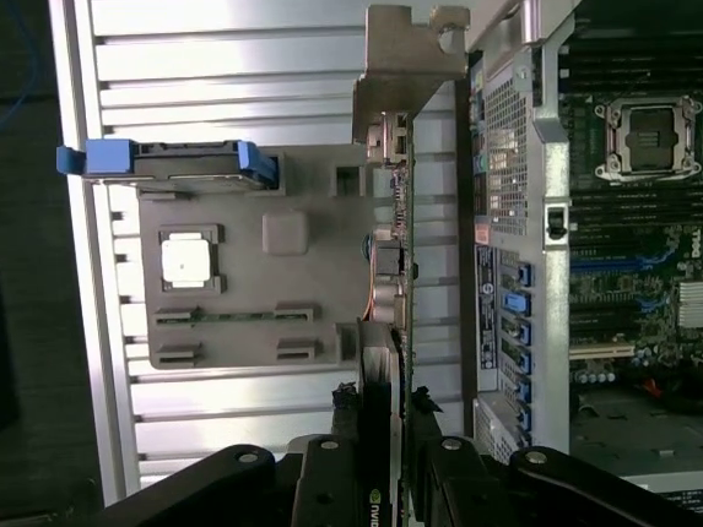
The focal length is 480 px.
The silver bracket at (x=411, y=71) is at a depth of 11.5 cm.
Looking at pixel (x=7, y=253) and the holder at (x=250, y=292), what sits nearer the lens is the holder at (x=250, y=292).
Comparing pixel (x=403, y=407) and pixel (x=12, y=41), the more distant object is pixel (x=12, y=41).
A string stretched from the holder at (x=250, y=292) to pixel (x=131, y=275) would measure 11.6 cm.
